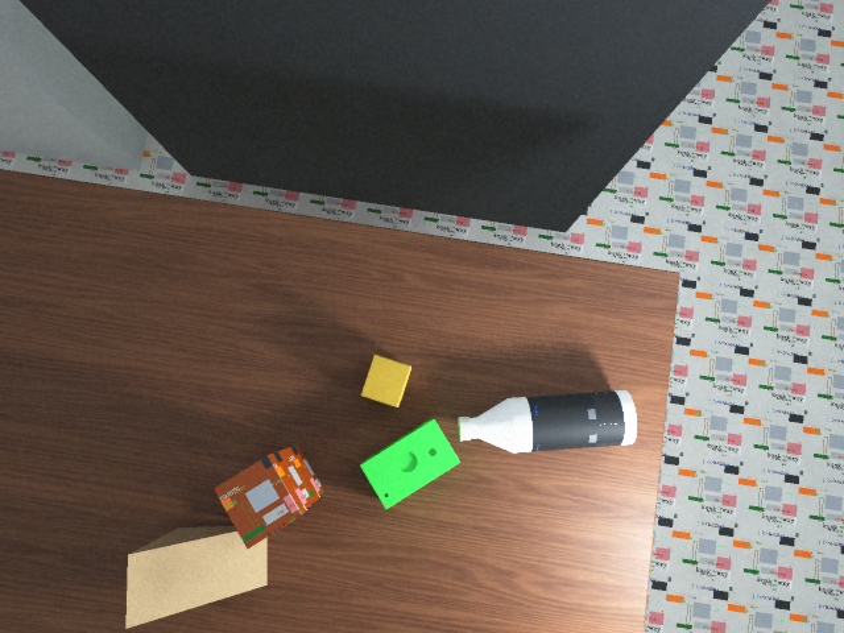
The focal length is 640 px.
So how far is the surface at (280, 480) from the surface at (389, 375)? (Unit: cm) 19.6
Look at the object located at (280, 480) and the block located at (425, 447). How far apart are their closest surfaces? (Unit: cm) 6.3
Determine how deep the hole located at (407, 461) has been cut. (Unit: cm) 0.4
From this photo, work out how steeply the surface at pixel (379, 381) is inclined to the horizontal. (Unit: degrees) 0
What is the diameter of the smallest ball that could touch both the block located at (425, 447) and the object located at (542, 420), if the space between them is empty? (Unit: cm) 1.4
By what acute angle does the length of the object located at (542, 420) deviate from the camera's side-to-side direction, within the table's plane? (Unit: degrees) 4
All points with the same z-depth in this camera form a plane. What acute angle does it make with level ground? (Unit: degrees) 8
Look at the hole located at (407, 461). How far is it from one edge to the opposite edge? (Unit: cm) 2.5
